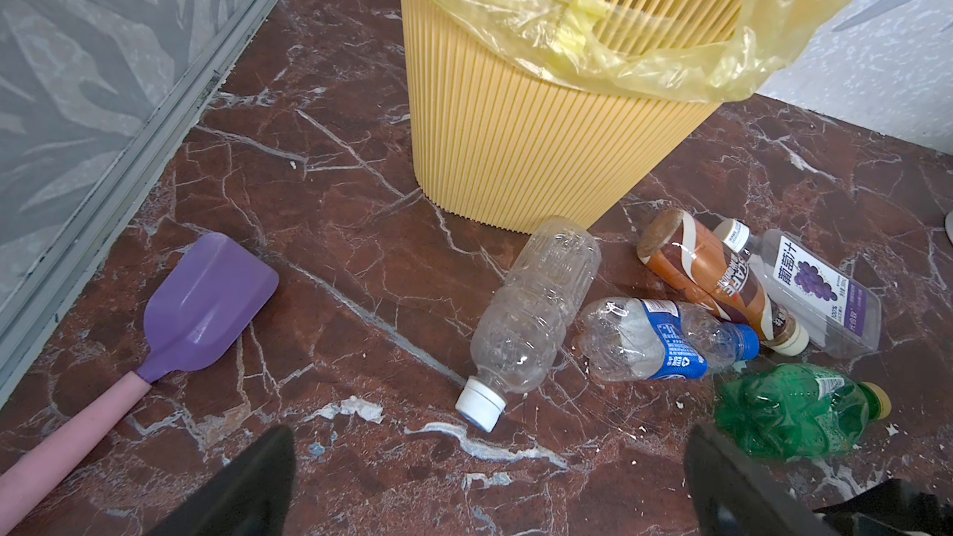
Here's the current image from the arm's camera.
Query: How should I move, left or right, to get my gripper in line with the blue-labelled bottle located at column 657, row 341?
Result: right
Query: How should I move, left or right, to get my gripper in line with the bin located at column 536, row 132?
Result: right
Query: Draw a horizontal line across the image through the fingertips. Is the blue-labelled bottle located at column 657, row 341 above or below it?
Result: above
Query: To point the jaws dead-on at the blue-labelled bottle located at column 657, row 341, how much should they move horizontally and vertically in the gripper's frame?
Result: right by 13.5 cm and down by 12.4 cm
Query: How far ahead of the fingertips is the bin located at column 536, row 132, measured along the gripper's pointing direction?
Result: 18.3 cm
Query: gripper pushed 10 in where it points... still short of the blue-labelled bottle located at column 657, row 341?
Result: no
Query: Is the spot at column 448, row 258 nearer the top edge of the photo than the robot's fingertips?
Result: yes
